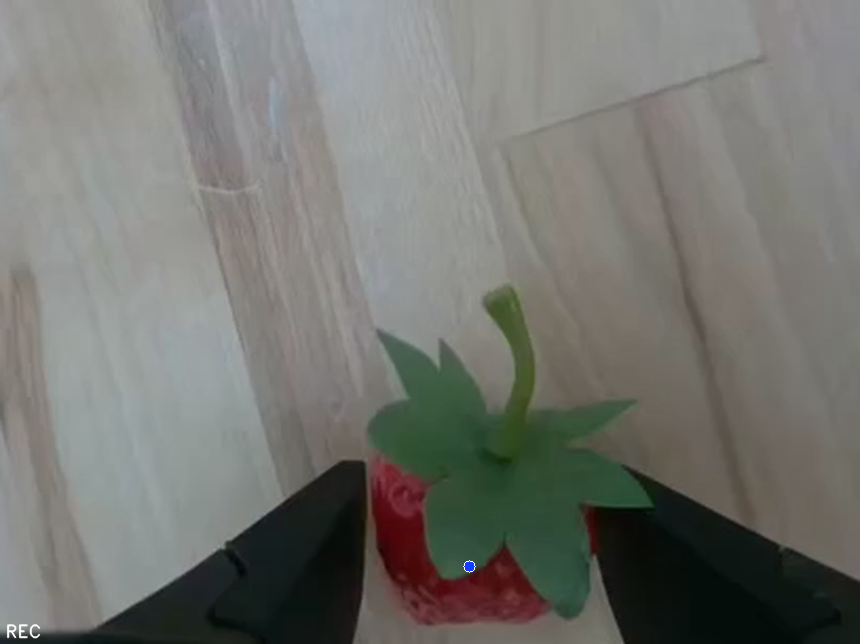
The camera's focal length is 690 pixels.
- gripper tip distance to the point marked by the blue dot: 3 centimetres
